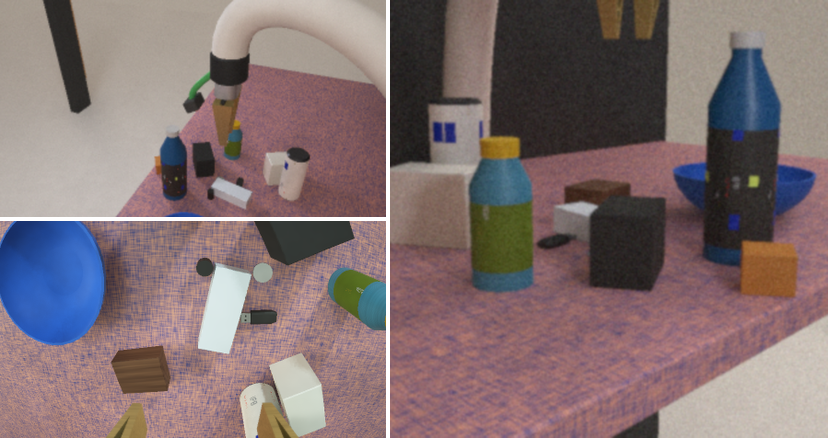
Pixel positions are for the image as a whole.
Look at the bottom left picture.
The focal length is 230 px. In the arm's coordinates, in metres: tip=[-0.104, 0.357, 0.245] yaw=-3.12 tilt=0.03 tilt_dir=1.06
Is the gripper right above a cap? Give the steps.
Cap: pixel (205, 267)
Spot straight below the gripper: (204, 288)
Offset right in the image ≈ 0.002 m
Offset up in the image ≈ 0.028 m
Image right, in the arm's axes = (cos(yaw), sin(yaw)) = (cos(-3.12), sin(-3.12)) = (-1.000, -0.022)
Image up, in the arm's axes = (-sin(yaw), cos(yaw)) = (0.022, -1.000)
Move = offset right × image right + offset up × image up = 0.002 × (-1.000, -0.022) + 0.028 × (0.022, -1.000) = (-0.001, -0.028) m
Target = tip + move = (-0.104, 0.357) + (-0.001, -0.028) = (-0.105, 0.329) m
Distance to move = √((-0.001)² + (-0.028)²) = 0.028 m
Lined up (within 0.02 m)? 0.028 ≥ 0.02, so no
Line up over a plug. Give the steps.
Plug: pixel (259, 317)
Spot straight below the gripper: (204, 288)
Offset right in the image ≈ 0.064 m
Offset up in the image ≈ -0.031 m
Image right, in the arm's axes = (cos(yaw), sin(yaw)) = (cos(-3.12), sin(-3.12)) = (-1.000, -0.022)
Image up, in the arm's axes = (-sin(yaw), cos(yaw)) = (0.022, -1.000)
Move = offset right × image right + offset up × image up = 0.064 × (-1.000, -0.022) + (-0.031) × (0.022, -1.000) = (-0.065, 0.030) m
Target = tip + move = (-0.104, 0.357) + (-0.065, 0.030) = (-0.169, 0.387) m
Distance to move = √((-0.065)² + 0.030²) = 0.072 m
Already lined up (within 0.02 m)? 0.072 ≥ 0.02, so no
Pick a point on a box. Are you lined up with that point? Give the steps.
Box: pixel (304, 226)
Spot straight below the gripper: (204, 288)
Offset right in the image ≈ 0.088 m
Offset up in the image ≈ 0.075 m
Image right, in the arm's axes = (cos(yaw), sin(yaw)) = (cos(-3.12), sin(-3.12)) = (-1.000, -0.022)
Image up, in the arm's axes = (-sin(yaw), cos(yaw)) = (0.022, -1.000)
Move = offset right × image right + offset up × image up = 0.088 × (-1.000, -0.022) + 0.075 × (0.022, -1.000) = (-0.086, -0.077) m
Target = tip + move = (-0.104, 0.357) + (-0.086, -0.077) = (-0.190, 0.280) m
Distance to move = √((-0.086)² + (-0.077)²) = 0.115 m
Lined up (within 0.02 m)? 0.115 ≥ 0.02, so no
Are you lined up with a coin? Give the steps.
Coin: pixel (262, 273)
Spot straight below the gripper: (204, 288)
Offset right in the image ≈ 0.066 m
Offset up in the image ≈ 0.020 m
Image right, in the arm's axes = (cos(yaw), sin(yaw)) = (cos(-3.12), sin(-3.12)) = (-1.000, -0.022)
Image up, in the arm's axes = (-sin(yaw), cos(yaw)) = (0.022, -1.000)
Move = offset right × image right + offset up × image up = 0.066 × (-1.000, -0.022) + 0.020 × (0.022, -1.000) = (-0.066, -0.021) m
Target = tip + move = (-0.104, 0.357) + (-0.066, -0.021) = (-0.170, 0.336) m
Distance to move = √((-0.066)² + (-0.021)²) = 0.069 m
Lined up (within 0.02 m)? 0.069 ≥ 0.02, so no
